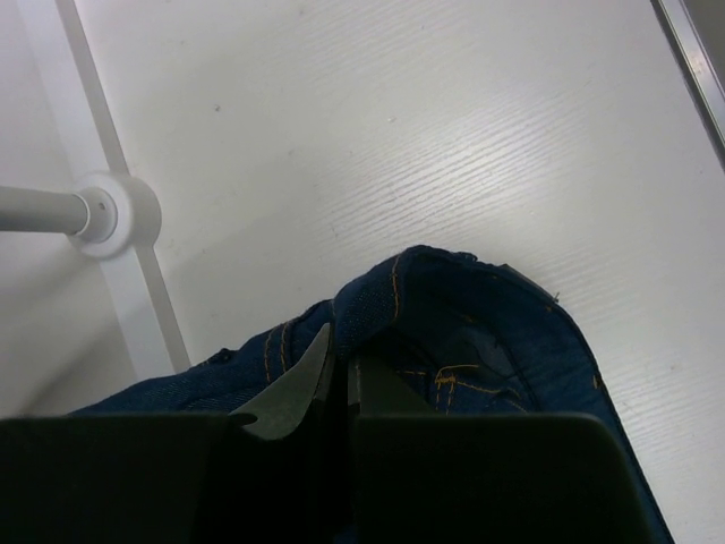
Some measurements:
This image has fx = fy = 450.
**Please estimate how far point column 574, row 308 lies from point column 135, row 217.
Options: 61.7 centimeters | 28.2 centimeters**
28.2 centimeters

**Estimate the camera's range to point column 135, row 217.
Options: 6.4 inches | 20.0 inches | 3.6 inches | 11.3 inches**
11.3 inches

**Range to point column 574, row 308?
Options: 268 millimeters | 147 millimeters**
268 millimeters

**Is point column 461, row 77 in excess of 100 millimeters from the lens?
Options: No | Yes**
Yes

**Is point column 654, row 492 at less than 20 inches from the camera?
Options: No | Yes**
Yes

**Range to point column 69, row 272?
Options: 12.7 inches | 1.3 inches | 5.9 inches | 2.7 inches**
12.7 inches

